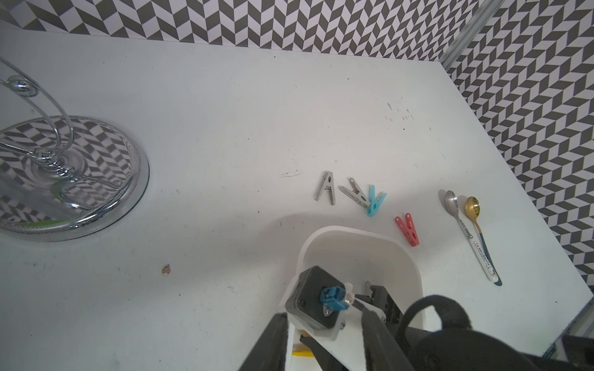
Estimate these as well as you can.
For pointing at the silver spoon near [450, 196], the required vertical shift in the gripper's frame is down.
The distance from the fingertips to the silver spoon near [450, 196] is 444mm.
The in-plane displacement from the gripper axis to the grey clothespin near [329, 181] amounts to 27mm right and 51mm down.
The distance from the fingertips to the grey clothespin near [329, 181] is 282mm.
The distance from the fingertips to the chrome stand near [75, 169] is 327mm.
